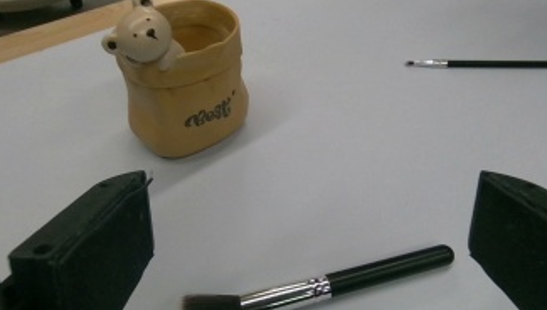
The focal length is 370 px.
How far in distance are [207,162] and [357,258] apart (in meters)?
0.118

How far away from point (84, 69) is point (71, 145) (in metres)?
0.097

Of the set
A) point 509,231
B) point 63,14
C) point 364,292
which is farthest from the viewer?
point 63,14

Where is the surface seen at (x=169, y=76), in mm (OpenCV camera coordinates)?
(-59, -44, 208)

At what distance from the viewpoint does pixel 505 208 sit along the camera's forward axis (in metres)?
0.080

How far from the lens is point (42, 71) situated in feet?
1.076

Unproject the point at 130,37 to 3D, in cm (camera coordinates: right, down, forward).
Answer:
(-7.1, -5.8, 18.3)

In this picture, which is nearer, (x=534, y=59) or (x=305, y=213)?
(x=305, y=213)

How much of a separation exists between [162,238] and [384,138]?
0.555 feet

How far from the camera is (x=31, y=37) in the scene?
401mm

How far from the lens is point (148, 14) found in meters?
0.186

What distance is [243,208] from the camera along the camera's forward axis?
23.0 centimetres

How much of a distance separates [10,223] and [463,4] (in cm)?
47.3

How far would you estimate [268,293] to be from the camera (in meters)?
0.183

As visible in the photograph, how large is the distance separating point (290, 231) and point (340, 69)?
6.77 inches

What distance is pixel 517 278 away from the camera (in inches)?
3.08

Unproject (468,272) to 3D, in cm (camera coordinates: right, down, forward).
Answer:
(10.9, 6.5, 20.0)

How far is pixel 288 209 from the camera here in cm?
22.8

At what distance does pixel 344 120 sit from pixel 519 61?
7.28 inches

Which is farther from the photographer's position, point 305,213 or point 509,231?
point 305,213

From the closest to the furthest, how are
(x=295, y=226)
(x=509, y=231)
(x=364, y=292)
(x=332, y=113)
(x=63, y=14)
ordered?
(x=509, y=231) → (x=364, y=292) → (x=295, y=226) → (x=332, y=113) → (x=63, y=14)

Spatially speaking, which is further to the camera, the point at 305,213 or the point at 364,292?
the point at 305,213

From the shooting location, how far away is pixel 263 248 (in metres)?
0.210
